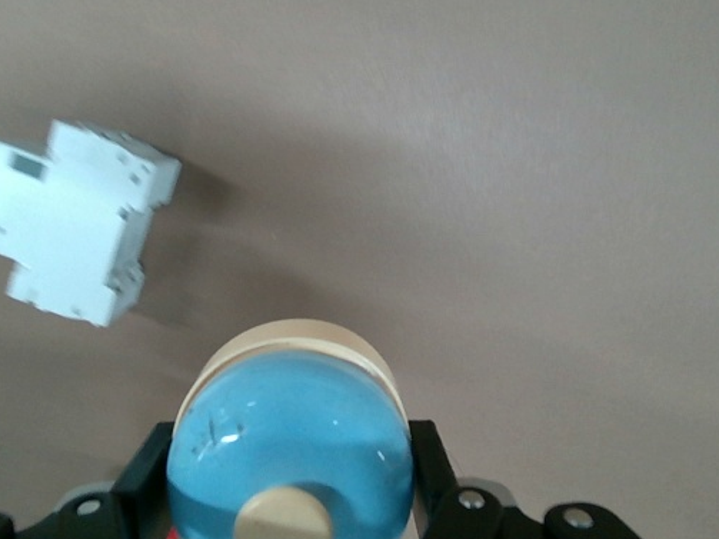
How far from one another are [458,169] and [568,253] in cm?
6.5

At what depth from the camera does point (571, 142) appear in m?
0.25

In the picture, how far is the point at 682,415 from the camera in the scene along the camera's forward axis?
0.28 meters

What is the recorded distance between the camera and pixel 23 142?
243 mm

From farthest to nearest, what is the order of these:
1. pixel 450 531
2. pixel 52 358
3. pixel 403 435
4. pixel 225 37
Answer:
pixel 52 358 > pixel 225 37 > pixel 403 435 > pixel 450 531

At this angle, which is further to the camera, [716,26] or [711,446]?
[711,446]

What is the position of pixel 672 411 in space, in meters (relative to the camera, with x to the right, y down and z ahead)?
(0.153, 0.069, 0.281)

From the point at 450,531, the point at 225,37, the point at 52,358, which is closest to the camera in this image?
the point at 450,531

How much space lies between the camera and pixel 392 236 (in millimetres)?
257

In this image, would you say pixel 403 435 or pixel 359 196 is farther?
pixel 359 196

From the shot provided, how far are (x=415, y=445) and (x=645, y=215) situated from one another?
0.18m

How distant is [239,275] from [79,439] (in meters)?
0.12

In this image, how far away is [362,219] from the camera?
0.26m

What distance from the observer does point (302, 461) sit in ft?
0.38

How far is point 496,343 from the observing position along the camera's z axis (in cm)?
27.0

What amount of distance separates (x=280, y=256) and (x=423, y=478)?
15.0cm

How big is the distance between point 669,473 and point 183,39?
314mm

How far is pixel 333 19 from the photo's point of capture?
235 millimetres

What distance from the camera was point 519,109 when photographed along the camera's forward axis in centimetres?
24.5

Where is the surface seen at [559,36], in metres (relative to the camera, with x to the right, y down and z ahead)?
(0.087, -0.101, 0.239)

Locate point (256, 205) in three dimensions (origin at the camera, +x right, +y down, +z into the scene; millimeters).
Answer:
(-48, -30, 252)

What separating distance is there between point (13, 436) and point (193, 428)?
0.21 metres

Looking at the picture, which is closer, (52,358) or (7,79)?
(7,79)
